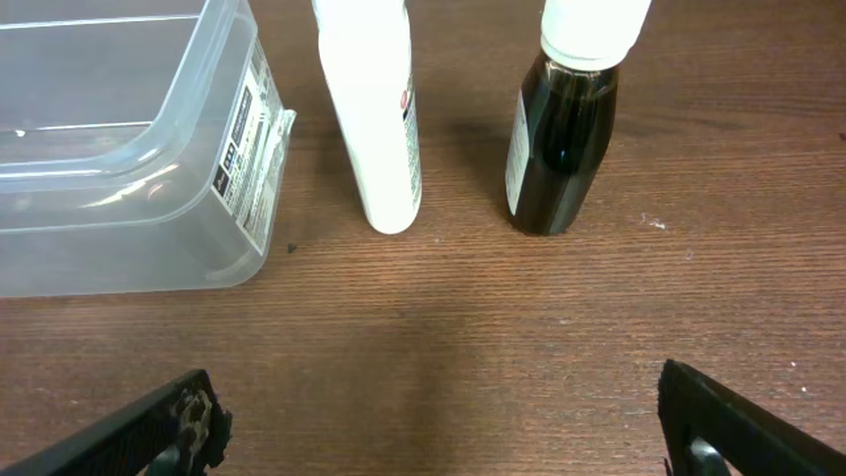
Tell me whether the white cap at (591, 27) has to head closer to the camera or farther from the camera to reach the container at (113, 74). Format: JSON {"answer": "farther"}
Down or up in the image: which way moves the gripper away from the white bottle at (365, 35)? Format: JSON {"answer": "down"}
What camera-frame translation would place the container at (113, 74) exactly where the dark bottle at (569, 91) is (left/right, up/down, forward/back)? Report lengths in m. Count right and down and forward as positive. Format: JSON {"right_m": 0.224, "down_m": 0.042, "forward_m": -0.095}
